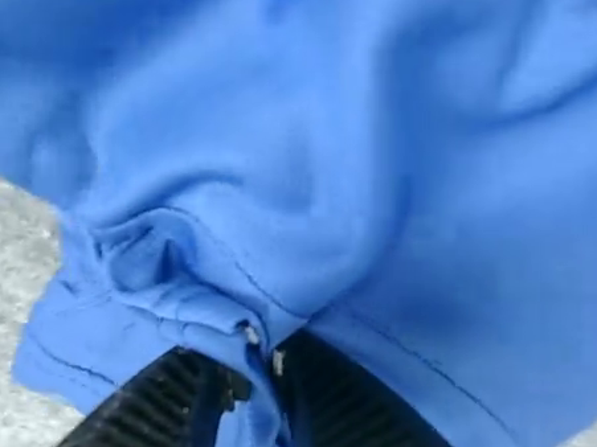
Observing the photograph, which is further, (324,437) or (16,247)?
(16,247)

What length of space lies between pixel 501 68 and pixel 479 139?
1.4 centimetres

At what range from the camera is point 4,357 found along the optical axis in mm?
155

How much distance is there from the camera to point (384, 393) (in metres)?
0.106

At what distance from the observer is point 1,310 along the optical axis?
0.485 ft

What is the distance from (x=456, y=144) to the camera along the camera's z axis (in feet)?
0.388

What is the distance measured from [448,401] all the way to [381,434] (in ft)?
0.180

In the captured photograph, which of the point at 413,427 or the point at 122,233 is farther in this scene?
the point at 122,233

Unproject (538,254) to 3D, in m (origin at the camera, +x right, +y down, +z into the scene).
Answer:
(0.051, 0.007, 0.127)

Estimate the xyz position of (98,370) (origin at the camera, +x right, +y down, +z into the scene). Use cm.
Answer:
(-4.8, 3.5, 14.2)

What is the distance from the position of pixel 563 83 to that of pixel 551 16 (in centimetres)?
1.2

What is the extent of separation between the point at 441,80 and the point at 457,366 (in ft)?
0.223

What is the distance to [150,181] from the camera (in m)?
0.121

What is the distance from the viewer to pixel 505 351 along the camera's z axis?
138mm

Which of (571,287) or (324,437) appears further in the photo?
(571,287)

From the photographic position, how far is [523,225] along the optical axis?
0.124 meters

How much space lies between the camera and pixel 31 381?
154mm

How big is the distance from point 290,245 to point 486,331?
0.051 meters

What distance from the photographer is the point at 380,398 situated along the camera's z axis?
0.105m

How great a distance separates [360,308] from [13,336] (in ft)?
0.287

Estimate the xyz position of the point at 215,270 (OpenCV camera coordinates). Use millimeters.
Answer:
(-18, 10, 127)
